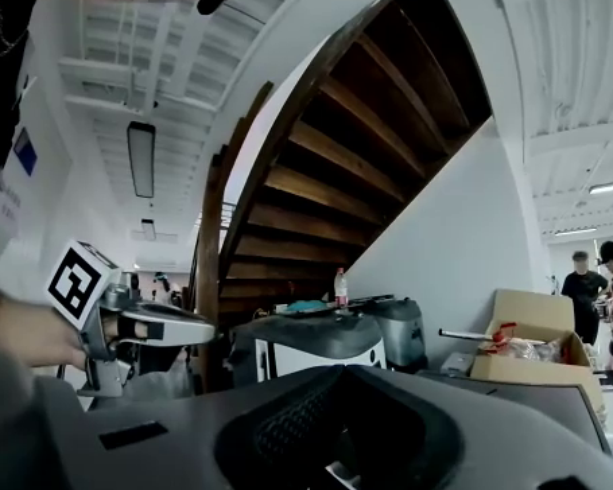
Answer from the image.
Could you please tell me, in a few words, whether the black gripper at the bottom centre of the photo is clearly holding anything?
Nothing clearly visible

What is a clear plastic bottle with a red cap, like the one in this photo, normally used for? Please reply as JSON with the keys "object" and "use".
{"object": "plastic bottle", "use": "holding a drink"}

please estimate depth for the point at (390, 195)
1536 millimetres

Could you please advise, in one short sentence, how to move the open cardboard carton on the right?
Support it from underneath and keep it upright so that nothing falls out of the open top.

